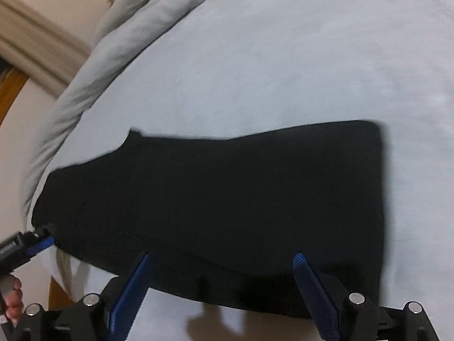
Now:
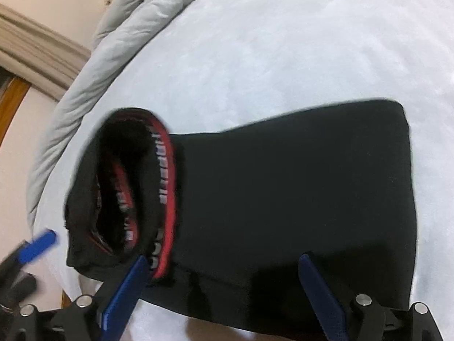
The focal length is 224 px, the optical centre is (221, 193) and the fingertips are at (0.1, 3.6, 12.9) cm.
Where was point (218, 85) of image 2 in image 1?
[224, 94]
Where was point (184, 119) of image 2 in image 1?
[190, 124]
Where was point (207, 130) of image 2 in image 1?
[213, 136]
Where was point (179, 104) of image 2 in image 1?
[185, 109]
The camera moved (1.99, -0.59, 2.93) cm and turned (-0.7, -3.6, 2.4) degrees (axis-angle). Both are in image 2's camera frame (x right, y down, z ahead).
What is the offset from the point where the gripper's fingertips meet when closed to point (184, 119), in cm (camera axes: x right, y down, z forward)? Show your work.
Match in image 1: (190, 124)
Lens distortion: small
Corrected for the turn = (190, 124) rotated by (0.7, 3.6, -2.4) degrees = (201, 123)
Shift in x = 201 - 184 = 17 px
Pixels from centre = 201 - 221 = -20 px
Depth = (focal length · move right - pixels from centre · move ahead) / shift = (224 · 1.99 - (-20) · 2.93) / 17 = (445.76 - (-58.6)) / 17 = 504.36 / 17 = 29.7 cm
Right of the camera ≈ -5.3 cm
Down from the camera ≈ -10.3 cm
Offset = (right, down, depth) - fingertips = (-5.3, -10.3, 29.7) - (0.1, 3.6, 12.9) = (-5.4, -13.9, 16.8) cm
Between the fingers? no
